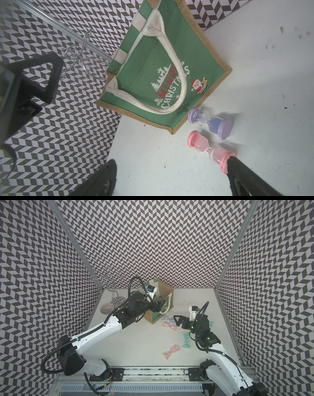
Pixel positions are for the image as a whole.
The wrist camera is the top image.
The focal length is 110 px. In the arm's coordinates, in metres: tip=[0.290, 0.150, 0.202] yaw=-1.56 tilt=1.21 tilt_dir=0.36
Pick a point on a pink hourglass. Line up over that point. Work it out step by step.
Pink hourglass: at (209, 148)
Where the gripper would land: (234, 176)
Offset right in the picture ≈ -0.033 m
Offset up in the picture ≈ 0.053 m
Picture right, in the arm's axes = (cos(yaw), sin(yaw)) = (cos(-1.56), sin(-1.56)) = (0.011, -1.000)
Picture up, in the arm's axes = (-sin(yaw), cos(yaw)) = (1.000, 0.011)
Move = offset right × picture right + offset up × picture up = -0.033 × (0.011, -1.000) + 0.053 × (1.000, 0.011) = (0.053, 0.034) m
New position = tip + move = (0.290, 0.150) + (0.053, 0.034) = (0.343, 0.184) m
Length of the move = √(0.053² + 0.034²) = 0.063 m
Lined up already (within 0.02 m)? 0.063 ≥ 0.02, so no
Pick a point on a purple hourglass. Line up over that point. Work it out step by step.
Purple hourglass: at (206, 121)
Where the gripper would land: (234, 176)
Offset right in the picture ≈ -0.026 m
Offset up in the picture ≈ 0.116 m
Picture right, in the arm's axes = (cos(yaw), sin(yaw)) = (cos(-1.56), sin(-1.56)) = (0.011, -1.000)
Picture up, in the arm's axes = (-sin(yaw), cos(yaw)) = (1.000, 0.011)
Move = offset right × picture right + offset up × picture up = -0.026 × (0.011, -1.000) + 0.116 × (1.000, 0.011) = (0.116, 0.027) m
New position = tip + move = (0.290, 0.150) + (0.116, 0.027) = (0.406, 0.177) m
Length of the move = √(0.116² + 0.027²) = 0.119 m
Lined up already (within 0.02 m)? 0.119 ≥ 0.02, so no
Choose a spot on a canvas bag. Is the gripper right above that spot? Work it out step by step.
Canvas bag: at (153, 68)
Where the gripper would land: (234, 176)
Offset right in the picture ≈ -0.041 m
Offset up in the picture ≈ 0.162 m
Picture right, in the arm's axes = (cos(yaw), sin(yaw)) = (cos(-1.56), sin(-1.56)) = (0.011, -1.000)
Picture up, in the arm's axes = (-sin(yaw), cos(yaw)) = (1.000, 0.011)
Move = offset right × picture right + offset up × picture up = -0.041 × (0.011, -1.000) + 0.162 × (1.000, 0.011) = (0.162, 0.043) m
New position = tip + move = (0.290, 0.150) + (0.162, 0.043) = (0.452, 0.193) m
Length of the move = √(0.162² + 0.043²) = 0.168 m
Lined up (within 0.02 m)? 0.168 ≥ 0.02, so no
